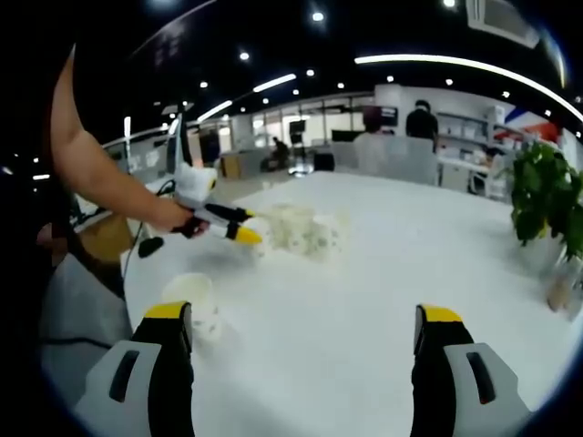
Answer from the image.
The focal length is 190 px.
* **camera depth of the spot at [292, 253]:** 41.0 centimeters
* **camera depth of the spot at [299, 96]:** 513.2 centimeters
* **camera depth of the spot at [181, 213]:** 29.2 centimeters
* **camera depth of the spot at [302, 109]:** 530.9 centimeters
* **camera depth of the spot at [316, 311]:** 26.2 centimeters
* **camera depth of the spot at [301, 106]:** 527.5 centimeters
